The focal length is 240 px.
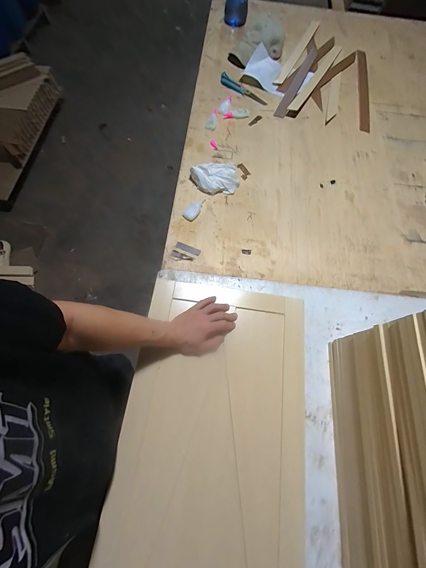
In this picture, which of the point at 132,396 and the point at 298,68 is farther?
the point at 298,68

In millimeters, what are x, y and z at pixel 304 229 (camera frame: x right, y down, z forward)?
(298, -178, 776)

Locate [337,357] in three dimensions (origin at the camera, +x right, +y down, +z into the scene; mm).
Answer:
(305, 179, 580)

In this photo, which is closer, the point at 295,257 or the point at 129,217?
the point at 295,257

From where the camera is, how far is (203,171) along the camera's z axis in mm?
780

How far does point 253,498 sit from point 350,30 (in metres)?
1.953

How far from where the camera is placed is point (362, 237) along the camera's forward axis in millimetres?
769

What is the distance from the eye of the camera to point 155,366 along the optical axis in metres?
0.548

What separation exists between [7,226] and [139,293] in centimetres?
100.7

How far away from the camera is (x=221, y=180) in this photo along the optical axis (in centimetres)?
78.6

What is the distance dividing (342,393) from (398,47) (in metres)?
1.677

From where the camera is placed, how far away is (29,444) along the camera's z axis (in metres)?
0.247

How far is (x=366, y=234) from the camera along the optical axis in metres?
0.773

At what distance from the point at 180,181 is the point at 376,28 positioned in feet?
4.752

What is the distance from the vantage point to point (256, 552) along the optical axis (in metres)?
0.470

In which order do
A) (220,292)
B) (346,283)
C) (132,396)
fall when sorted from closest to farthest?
1. (132,396)
2. (220,292)
3. (346,283)

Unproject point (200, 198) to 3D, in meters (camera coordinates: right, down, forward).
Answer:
(-0.041, -0.288, 0.797)

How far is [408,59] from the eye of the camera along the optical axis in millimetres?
1145

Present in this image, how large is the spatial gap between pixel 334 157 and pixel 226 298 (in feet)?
2.368

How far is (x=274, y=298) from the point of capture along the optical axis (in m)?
0.625

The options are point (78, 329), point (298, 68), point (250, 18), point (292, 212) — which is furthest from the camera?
point (250, 18)

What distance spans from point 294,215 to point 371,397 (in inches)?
21.96

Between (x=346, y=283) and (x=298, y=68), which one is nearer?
(x=346, y=283)
